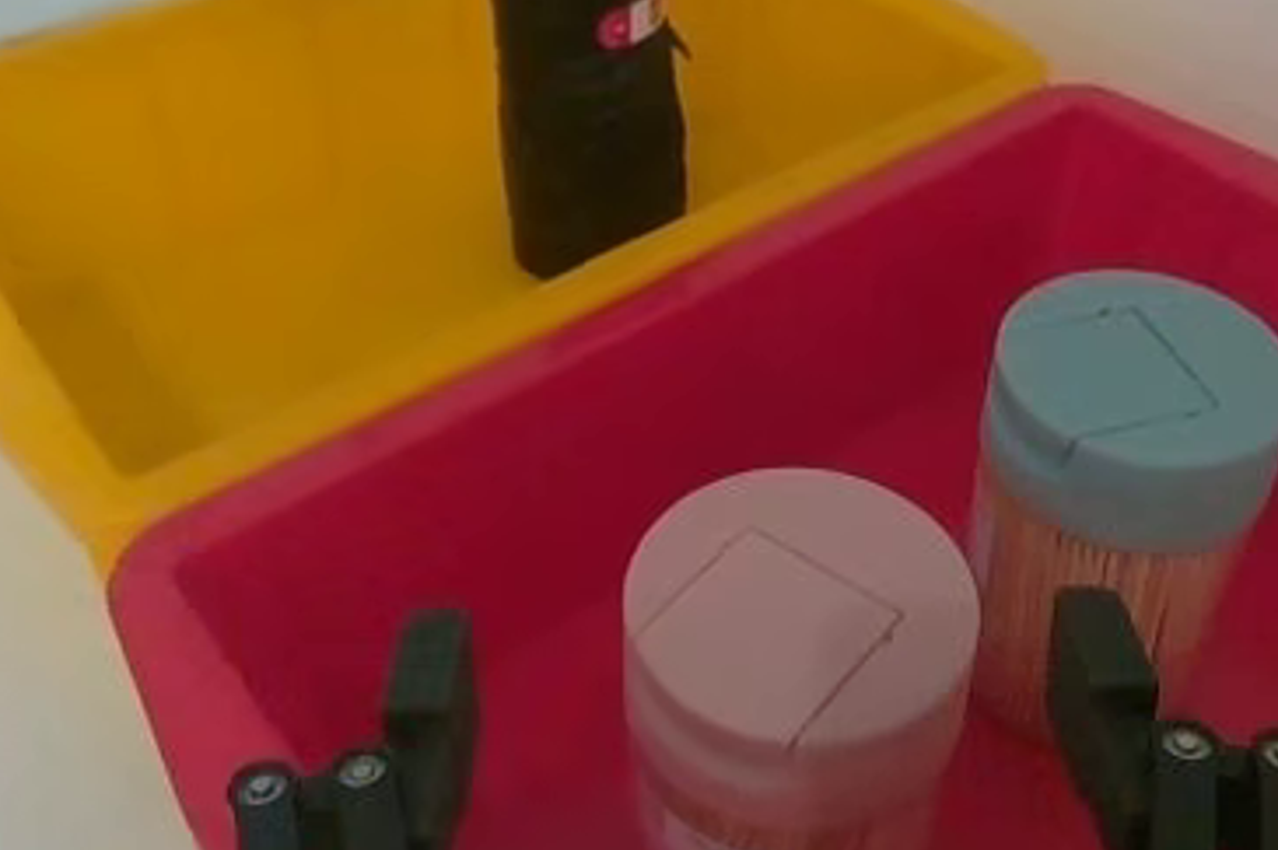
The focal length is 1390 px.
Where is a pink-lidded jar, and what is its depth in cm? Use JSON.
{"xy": [800, 676], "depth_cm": 18.4}
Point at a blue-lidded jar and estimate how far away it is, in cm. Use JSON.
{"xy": [1136, 459], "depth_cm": 21.6}
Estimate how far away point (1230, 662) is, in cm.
28.4
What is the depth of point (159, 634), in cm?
20.6
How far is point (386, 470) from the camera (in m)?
0.237
